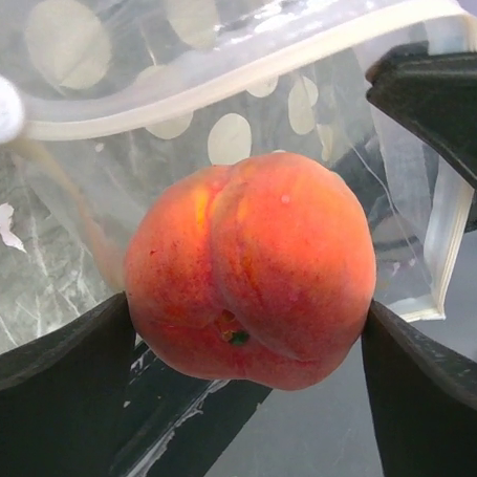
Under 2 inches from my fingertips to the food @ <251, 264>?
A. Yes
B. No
A. Yes
